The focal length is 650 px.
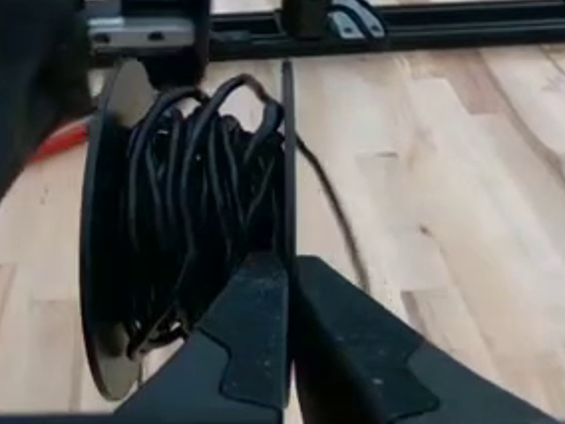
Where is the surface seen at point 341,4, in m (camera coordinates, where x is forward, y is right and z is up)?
(0.687, 0.062, 0.223)

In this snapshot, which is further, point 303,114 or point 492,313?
point 303,114

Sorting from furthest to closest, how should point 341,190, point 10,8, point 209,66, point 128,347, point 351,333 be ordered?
point 209,66, point 341,190, point 10,8, point 128,347, point 351,333

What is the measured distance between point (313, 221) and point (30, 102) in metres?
0.335

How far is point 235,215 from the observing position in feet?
0.381

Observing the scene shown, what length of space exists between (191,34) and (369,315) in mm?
177

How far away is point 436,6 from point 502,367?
46.8cm

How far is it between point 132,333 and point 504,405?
7.8 centimetres

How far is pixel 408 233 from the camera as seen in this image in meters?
0.517

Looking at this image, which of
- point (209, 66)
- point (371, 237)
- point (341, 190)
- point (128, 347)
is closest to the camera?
point (128, 347)

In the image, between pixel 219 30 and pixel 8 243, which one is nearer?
pixel 8 243

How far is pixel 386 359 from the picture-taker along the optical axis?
7.1 centimetres

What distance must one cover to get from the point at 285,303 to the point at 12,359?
384 millimetres

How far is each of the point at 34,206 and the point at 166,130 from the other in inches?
17.48

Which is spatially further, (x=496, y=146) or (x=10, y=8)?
(x=496, y=146)

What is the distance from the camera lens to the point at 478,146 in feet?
1.969

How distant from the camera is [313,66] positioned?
0.688 meters

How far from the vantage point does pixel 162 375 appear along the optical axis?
6.5 centimetres

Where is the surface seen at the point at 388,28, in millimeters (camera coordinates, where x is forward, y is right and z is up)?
(722, 118, 206)

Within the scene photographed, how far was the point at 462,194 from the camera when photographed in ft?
1.812

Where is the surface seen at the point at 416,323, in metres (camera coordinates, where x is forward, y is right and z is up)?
(0.457, 0.091, -0.076)

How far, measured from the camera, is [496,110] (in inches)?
25.32

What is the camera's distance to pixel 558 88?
2.220 feet
